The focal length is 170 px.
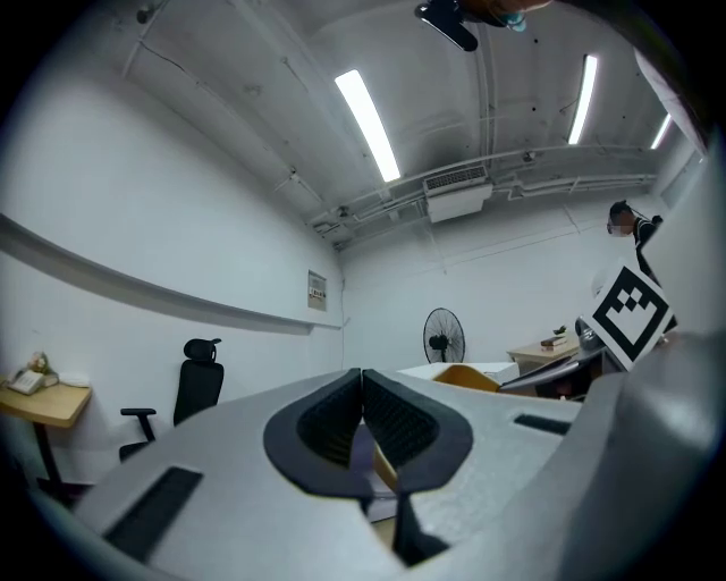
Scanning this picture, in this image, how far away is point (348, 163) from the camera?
206.0 centimetres

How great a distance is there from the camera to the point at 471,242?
253.8cm

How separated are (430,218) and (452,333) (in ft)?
6.06

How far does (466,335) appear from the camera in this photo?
87.61 inches

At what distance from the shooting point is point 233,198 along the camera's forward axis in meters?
1.44

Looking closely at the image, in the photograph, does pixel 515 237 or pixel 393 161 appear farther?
pixel 515 237

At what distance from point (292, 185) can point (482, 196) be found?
2.82 meters

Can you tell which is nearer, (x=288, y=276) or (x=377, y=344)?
(x=288, y=276)

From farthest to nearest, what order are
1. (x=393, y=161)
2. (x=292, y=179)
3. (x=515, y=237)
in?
1. (x=515, y=237)
2. (x=292, y=179)
3. (x=393, y=161)

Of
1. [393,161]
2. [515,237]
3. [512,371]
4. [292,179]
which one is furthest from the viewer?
[515,237]

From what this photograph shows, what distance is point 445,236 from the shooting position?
2.75 meters

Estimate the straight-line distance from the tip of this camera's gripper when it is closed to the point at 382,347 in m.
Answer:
2.74

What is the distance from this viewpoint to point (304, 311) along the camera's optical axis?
2223mm

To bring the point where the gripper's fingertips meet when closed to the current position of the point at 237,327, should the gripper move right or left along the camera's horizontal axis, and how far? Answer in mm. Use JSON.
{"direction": "left", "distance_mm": 1215}

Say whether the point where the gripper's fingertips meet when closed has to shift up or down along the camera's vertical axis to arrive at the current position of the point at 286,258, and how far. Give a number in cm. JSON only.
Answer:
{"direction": "up", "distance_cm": 44.0}

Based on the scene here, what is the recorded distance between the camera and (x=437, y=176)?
1974mm

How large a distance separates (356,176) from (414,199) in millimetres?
1001

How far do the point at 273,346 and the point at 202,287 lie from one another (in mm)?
1012

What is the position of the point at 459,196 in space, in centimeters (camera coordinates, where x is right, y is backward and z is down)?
(145.8, -214.6, -134.9)

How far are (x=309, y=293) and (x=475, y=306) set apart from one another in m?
2.48

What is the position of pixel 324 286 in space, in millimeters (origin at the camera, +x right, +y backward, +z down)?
(-608, -2794, -20)

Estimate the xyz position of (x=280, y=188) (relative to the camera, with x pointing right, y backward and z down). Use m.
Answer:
(-1.123, -2.050, -1.378)

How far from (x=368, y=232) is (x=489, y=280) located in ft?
7.73

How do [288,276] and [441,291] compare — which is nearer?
[288,276]

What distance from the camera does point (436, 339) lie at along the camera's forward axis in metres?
1.98

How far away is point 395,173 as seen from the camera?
174.9 cm

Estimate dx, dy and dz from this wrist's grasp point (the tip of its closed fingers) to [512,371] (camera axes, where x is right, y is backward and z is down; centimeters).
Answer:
(31.8, -16.5, 12.9)
